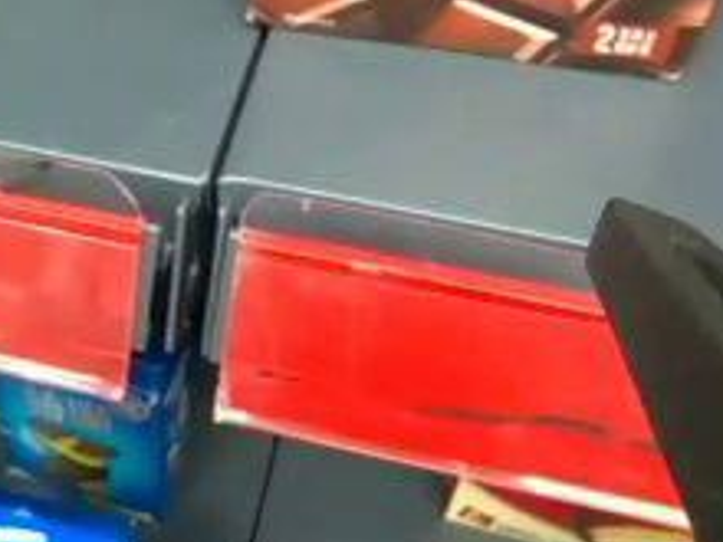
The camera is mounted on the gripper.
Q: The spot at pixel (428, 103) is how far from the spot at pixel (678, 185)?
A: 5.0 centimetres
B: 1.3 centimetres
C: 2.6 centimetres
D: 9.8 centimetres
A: A
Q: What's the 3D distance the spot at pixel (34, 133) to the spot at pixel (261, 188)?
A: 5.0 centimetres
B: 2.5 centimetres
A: A
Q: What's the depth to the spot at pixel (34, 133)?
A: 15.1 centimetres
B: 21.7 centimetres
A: B
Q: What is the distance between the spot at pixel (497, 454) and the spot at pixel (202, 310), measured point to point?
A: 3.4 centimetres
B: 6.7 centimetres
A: B
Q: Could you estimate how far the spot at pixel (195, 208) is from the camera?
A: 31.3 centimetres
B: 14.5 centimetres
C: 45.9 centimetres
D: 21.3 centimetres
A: D
